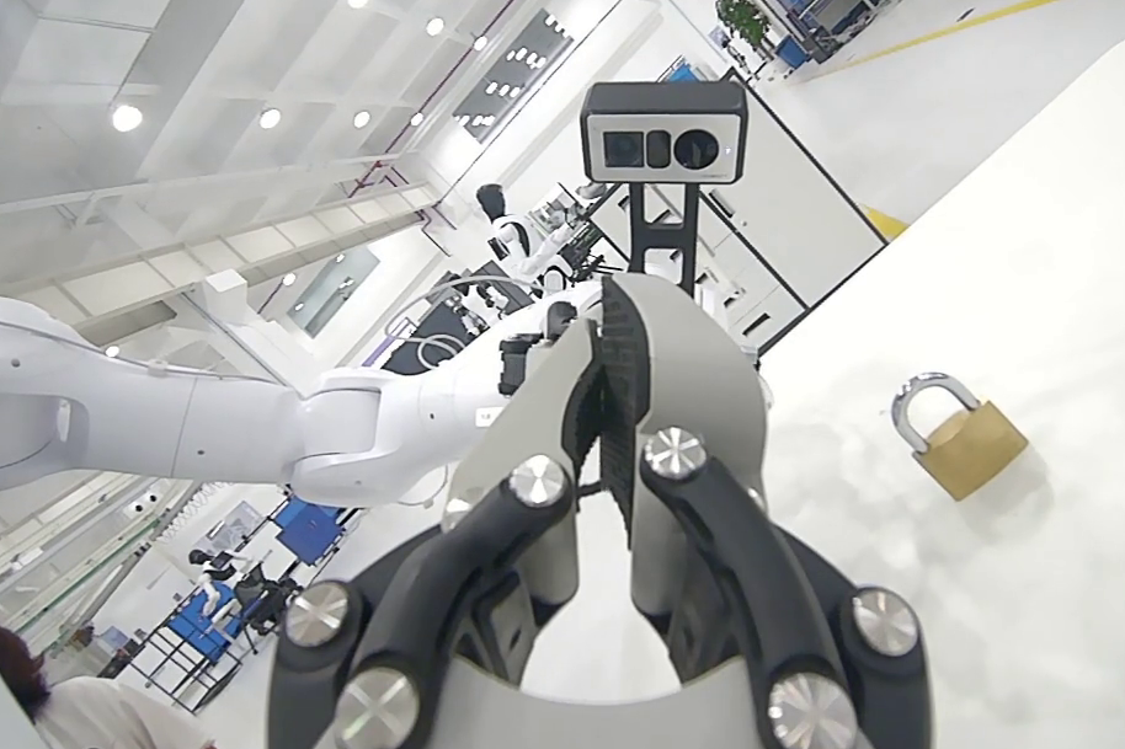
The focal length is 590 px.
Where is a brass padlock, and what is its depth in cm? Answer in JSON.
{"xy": [972, 445], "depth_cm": 27.5}
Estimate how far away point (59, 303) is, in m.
3.947
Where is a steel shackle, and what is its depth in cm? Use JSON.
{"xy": [912, 386], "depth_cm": 27.8}
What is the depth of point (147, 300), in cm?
438.7
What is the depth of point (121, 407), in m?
0.432
